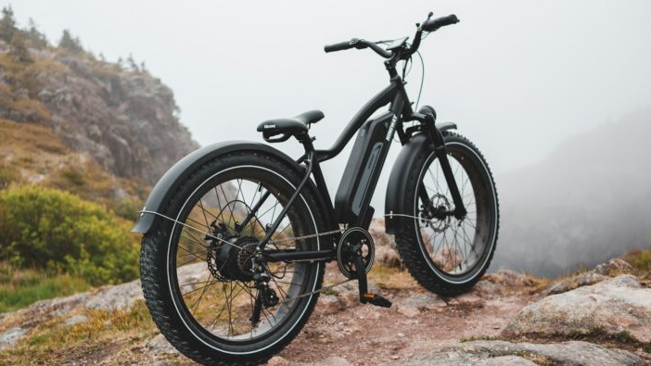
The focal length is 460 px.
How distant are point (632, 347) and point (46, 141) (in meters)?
33.4

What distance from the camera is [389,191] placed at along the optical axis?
4.15 meters

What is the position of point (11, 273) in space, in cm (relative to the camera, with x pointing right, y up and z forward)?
(-765, -221, 1096)

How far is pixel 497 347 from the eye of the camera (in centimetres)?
274

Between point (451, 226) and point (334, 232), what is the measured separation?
69.2 inches

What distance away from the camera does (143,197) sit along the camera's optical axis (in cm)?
3356

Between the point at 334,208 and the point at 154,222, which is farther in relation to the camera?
the point at 334,208

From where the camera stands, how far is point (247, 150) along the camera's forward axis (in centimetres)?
300

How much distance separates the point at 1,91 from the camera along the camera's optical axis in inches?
1221

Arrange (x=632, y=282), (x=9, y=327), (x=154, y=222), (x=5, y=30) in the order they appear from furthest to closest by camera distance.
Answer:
(x=5, y=30) → (x=9, y=327) → (x=632, y=282) → (x=154, y=222)

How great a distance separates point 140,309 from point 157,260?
274cm

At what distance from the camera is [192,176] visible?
9.00 ft

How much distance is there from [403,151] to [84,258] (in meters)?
12.5

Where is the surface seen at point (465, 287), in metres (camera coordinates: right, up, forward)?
(1.43, -1.07, 4.69)

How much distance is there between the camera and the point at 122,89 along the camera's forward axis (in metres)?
55.0

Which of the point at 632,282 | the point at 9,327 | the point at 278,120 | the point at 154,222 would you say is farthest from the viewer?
the point at 9,327

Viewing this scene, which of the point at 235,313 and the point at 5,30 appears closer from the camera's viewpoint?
the point at 235,313

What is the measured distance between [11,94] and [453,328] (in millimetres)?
38458

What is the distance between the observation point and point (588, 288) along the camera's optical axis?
3.70m

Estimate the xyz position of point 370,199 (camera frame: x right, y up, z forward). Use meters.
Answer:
(0.38, -0.14, 3.83)

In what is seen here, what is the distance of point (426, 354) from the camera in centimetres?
276

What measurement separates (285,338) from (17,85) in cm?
4087

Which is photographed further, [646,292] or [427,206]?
[427,206]
